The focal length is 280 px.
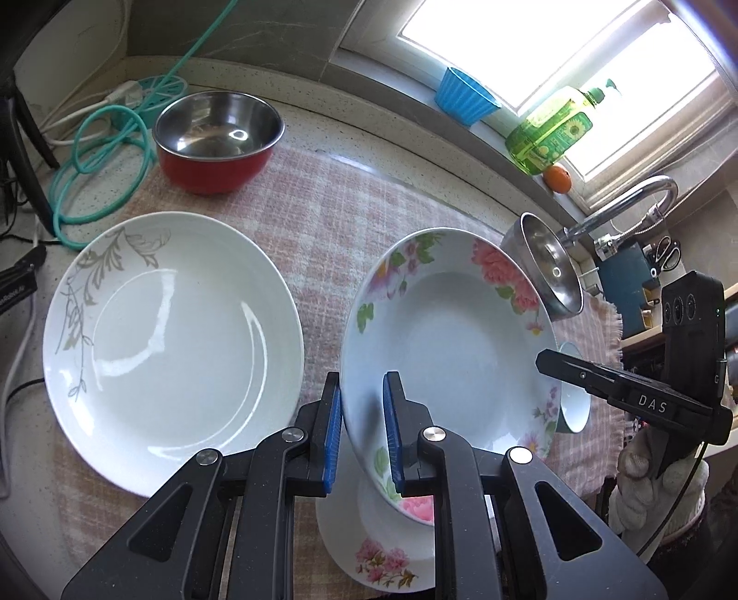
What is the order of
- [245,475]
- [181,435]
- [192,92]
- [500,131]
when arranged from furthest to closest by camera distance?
[500,131] > [192,92] > [181,435] > [245,475]

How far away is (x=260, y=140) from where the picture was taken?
20.7 cm

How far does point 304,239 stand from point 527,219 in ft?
0.92

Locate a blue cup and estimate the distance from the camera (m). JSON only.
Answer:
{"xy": [461, 97], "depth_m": 0.332}

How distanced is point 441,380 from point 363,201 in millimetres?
194

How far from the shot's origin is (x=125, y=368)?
13.5 cm

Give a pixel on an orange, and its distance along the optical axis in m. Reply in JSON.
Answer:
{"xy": [557, 178], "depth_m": 0.457}

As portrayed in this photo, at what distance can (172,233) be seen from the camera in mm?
161

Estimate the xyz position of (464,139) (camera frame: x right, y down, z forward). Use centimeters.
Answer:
(16.8, -28.1, 39.4)

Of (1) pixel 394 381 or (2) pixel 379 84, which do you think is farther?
(2) pixel 379 84

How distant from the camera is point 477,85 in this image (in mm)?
368

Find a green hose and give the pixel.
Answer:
(102,156)

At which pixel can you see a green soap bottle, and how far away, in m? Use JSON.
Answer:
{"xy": [549, 129], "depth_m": 0.348}

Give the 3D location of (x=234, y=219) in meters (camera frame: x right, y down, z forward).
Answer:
(-0.106, -0.071, 0.207)

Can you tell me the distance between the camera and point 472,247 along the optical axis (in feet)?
0.57

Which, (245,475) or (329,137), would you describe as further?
(329,137)

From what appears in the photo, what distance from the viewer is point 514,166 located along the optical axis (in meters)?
0.43

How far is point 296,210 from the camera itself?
0.24 m

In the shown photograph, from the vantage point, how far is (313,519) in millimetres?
155

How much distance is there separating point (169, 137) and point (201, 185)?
0.06m

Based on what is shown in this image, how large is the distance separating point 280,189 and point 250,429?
201 millimetres
